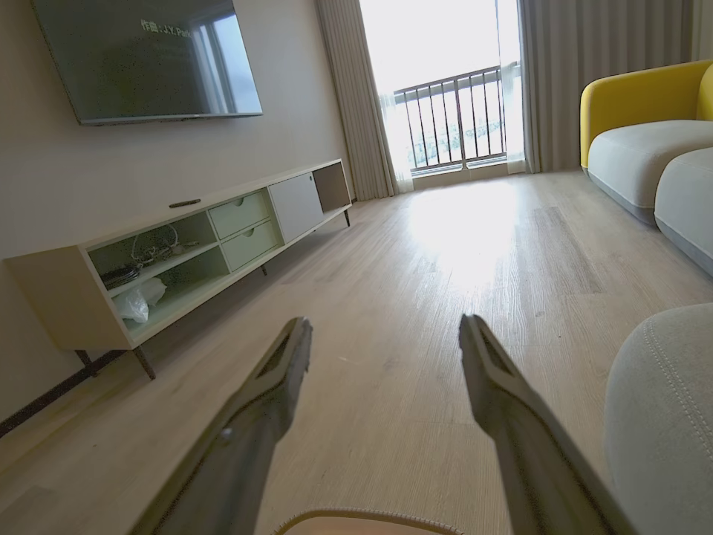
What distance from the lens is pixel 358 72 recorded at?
338.0cm

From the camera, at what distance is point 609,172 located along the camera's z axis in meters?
1.864

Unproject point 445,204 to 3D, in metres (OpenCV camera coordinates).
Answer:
(0.679, -0.476, 2.793)

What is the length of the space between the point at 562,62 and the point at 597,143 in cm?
122.4

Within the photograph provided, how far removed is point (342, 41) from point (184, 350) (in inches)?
119.49

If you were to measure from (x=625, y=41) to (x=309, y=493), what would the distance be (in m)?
3.721

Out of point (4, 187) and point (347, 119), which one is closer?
point (4, 187)

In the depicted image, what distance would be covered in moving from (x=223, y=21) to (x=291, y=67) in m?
0.832

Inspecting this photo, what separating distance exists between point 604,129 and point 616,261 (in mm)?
1495

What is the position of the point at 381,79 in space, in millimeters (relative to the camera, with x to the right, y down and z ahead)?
(234, -1742, 3425)

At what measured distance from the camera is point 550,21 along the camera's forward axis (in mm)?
2841

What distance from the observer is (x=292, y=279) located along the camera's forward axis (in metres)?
1.989

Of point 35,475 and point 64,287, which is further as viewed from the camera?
point 64,287

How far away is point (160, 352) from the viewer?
1.524 m

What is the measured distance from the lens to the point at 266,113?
8.367ft

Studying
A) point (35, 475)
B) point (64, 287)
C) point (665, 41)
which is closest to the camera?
point (35, 475)

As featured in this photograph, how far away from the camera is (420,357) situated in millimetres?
1066

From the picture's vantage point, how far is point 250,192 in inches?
69.79

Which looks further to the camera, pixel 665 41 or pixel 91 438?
pixel 665 41

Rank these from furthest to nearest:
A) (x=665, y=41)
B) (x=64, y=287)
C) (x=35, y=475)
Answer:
(x=665, y=41), (x=64, y=287), (x=35, y=475)

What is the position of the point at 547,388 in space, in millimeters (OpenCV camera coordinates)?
(441, 281, 829)

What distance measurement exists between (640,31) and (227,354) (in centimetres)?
367.1

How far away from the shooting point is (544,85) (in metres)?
3.012
